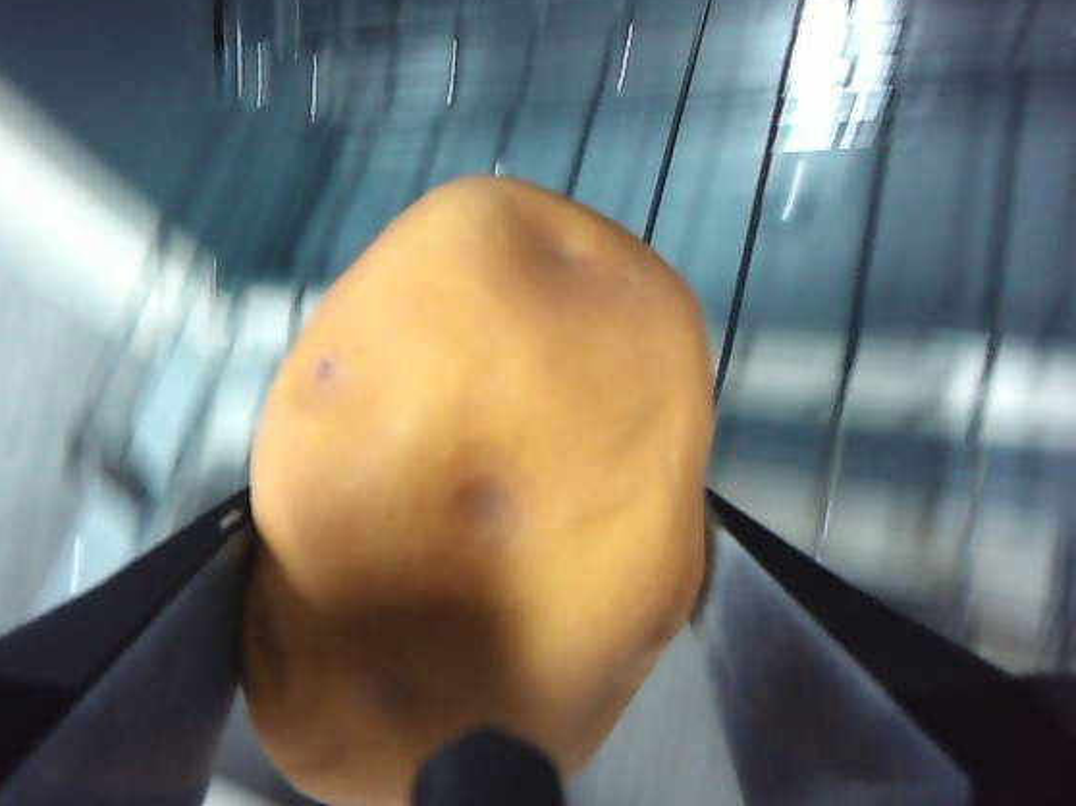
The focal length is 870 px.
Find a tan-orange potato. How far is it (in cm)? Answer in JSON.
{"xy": [486, 430], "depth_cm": 8.9}
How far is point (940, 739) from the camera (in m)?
0.07
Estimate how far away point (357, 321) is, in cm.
9.7
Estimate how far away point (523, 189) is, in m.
0.11
